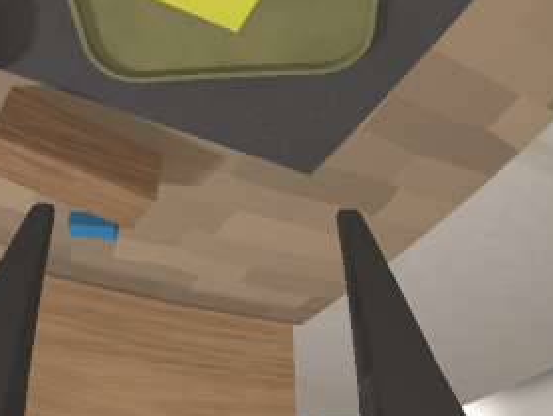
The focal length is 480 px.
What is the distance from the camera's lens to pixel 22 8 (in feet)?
0.849

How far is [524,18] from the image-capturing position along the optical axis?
0.962 feet

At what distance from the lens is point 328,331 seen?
8.555 ft

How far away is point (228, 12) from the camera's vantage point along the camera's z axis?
0.228m

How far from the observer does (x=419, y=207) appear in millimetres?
470

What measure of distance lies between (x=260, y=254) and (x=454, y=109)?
26.1 centimetres

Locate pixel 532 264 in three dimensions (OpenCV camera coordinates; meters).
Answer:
(1.250, 0.297, 2.140)

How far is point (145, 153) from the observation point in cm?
37.3

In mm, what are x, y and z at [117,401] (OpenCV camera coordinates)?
(-193, 252, 563)

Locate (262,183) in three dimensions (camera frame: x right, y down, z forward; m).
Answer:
(-0.012, -0.022, 0.425)

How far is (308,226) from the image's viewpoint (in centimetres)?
48.6

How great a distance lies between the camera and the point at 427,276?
2.120 m

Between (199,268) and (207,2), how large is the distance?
1.224 ft

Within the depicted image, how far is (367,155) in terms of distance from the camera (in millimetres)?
402
